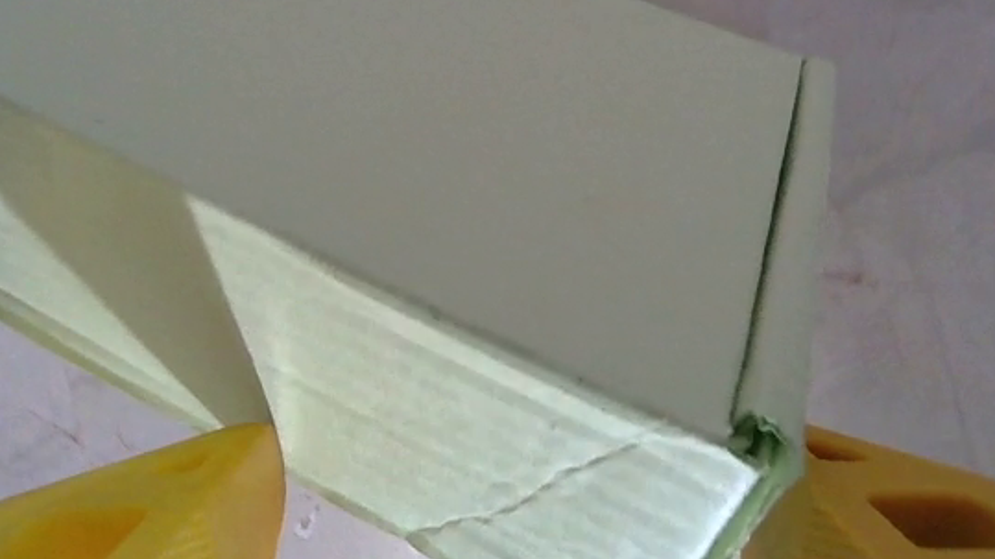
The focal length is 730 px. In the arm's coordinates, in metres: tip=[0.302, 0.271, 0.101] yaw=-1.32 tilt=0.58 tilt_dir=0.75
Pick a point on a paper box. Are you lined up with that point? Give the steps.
Paper box: pixel (303, 157)
Where the gripper would land: (501, 462)
Gap right in the image ≈ -0.018 m
Gap up in the image ≈ 0.038 m
Image right, in the arm's axes = (cos(yaw), sin(yaw)) = (cos(-1.32), sin(-1.32)) = (0.248, -0.969)
Image up, in the arm's axes = (-sin(yaw), cos(yaw)) = (0.969, 0.248)
Move = gap right × image right + gap up × image up = -0.018 × (0.248, -0.969) + 0.038 × (0.969, 0.248) = (0.032, 0.027) m
Target = tip + move = (0.302, 0.271) + (0.032, 0.027) = (0.334, 0.298) m
Length of the move = √(0.032² + 0.027²) = 0.042 m
Lined up (within 0.02 m)? 0.042 ≥ 0.02, so no
